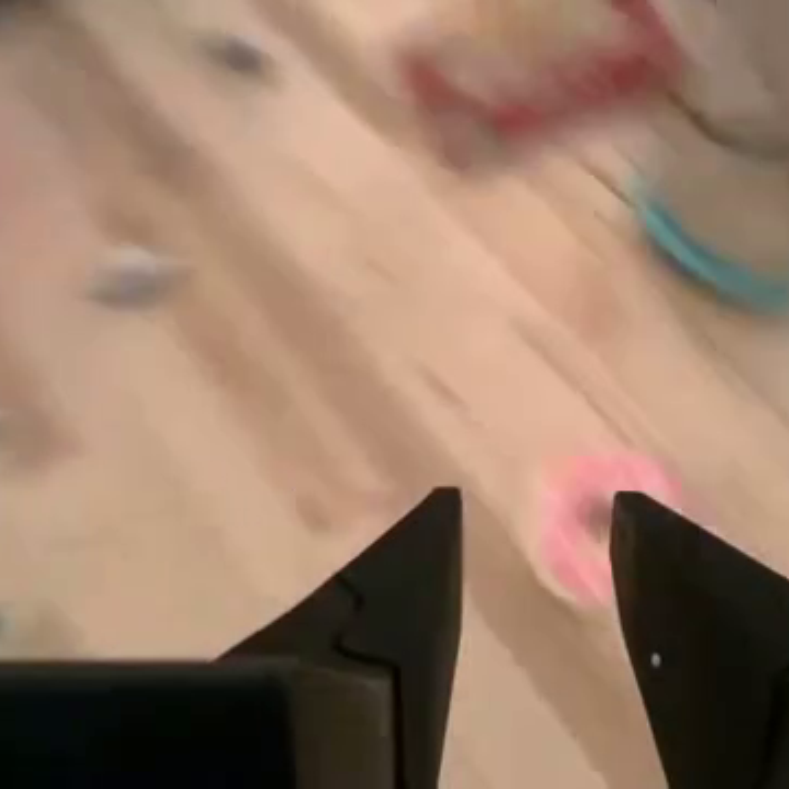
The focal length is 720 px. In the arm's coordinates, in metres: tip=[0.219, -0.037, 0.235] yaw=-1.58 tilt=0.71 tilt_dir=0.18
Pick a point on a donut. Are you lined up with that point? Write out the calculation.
Donut: at (592, 522)
Going straight down, the gripper lands at: (579, 608)
Offset right in the picture: about 0.008 m
Offset up in the picture: about 0.042 m
Picture right, in the arm's axes = (cos(yaw), sin(yaw)) = (cos(-1.58), sin(-1.58)) = (-0.009, -1.000)
Picture up, in the arm's axes = (-sin(yaw), cos(yaw)) = (1.000, -0.009)
Move = offset right * picture right + offset up * picture up = 0.008 * (-0.009, -1.000) + 0.042 * (1.000, -0.009) = (0.042, -0.008) m
Target = tip + move = (0.219, -0.037) + (0.042, -0.008) = (0.261, -0.045) m
Length of the move = sqrt(0.042^2 + (-0.008)^2) = 0.043 m
Lined up (within 0.02 m)? 0.043 >= 0.02, so no
